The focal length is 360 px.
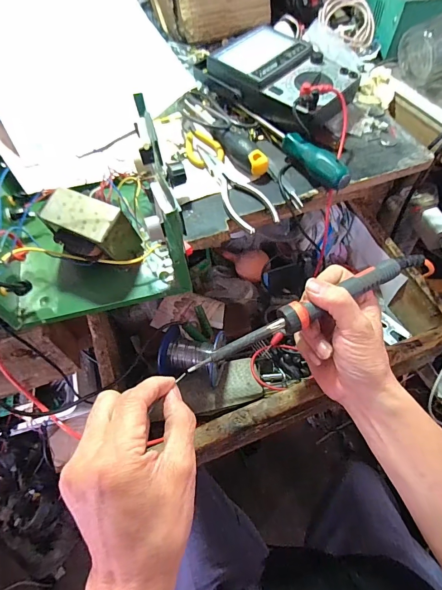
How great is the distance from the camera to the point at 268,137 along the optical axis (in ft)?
1.480

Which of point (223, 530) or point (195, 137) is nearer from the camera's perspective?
point (195, 137)

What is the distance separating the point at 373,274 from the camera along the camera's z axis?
12.91 inches

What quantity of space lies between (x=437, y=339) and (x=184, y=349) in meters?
0.280

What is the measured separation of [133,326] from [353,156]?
13.87 inches

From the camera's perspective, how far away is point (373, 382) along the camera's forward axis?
1.009ft

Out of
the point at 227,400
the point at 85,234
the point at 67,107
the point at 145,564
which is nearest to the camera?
the point at 145,564

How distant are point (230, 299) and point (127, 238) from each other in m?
0.202

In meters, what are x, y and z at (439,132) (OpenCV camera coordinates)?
(0.274, -0.205, 0.447)

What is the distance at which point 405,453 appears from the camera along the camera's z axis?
0.313 m

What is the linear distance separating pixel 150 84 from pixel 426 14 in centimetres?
38.1

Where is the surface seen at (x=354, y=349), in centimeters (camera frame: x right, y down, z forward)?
(11.4, 4.6, 30.4)

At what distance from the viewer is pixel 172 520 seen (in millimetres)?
221

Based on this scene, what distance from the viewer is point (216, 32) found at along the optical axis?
1.764 ft

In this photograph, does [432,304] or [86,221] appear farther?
[432,304]

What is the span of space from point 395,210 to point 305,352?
315mm

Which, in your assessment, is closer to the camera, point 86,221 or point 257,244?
point 86,221

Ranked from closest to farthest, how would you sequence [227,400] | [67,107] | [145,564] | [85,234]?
[145,564] → [85,234] → [227,400] → [67,107]

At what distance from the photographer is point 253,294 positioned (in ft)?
1.679

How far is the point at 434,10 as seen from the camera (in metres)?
0.473

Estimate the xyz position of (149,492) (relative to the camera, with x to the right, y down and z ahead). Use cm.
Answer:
(-4.3, 11.9, 21.5)

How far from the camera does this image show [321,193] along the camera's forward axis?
402mm

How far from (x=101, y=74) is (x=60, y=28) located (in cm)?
8.1
